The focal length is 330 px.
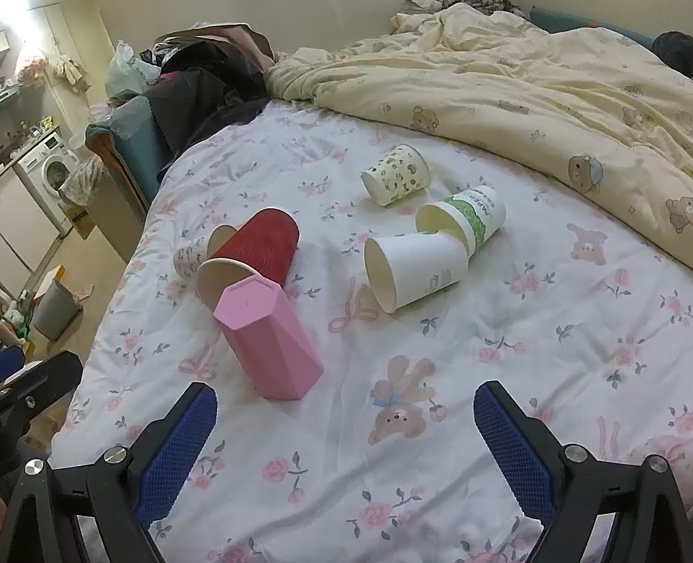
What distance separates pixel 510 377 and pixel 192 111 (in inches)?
37.97

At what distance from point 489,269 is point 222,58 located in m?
1.178

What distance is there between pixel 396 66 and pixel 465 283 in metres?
0.658

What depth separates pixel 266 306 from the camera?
223 millimetres

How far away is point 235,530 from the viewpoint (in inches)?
7.13

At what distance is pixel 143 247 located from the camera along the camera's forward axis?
468mm

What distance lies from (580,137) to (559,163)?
6.5 centimetres

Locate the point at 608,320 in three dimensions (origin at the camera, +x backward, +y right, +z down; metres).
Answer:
(-0.234, 0.241, 0.033)

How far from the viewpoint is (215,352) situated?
1.039 feet

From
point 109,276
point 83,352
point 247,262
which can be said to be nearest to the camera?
point 247,262

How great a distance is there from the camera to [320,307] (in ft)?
1.100

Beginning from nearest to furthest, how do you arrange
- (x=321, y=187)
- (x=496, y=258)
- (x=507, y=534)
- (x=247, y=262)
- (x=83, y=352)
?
(x=507, y=534), (x=247, y=262), (x=496, y=258), (x=321, y=187), (x=83, y=352)

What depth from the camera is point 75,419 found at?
0.802 feet

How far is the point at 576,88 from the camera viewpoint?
0.456 meters

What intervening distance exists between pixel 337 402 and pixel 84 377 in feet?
1.030

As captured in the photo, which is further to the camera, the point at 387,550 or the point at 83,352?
the point at 83,352

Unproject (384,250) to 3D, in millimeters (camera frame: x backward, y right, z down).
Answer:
(-274, 32, -26)

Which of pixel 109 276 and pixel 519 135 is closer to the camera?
pixel 519 135

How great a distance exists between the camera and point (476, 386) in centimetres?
23.8

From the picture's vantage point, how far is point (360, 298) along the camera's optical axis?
330 millimetres

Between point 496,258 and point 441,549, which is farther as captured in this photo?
point 496,258

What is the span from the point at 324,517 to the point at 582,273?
318mm

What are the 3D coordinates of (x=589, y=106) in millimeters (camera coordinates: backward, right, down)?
(-419, 439, -322)
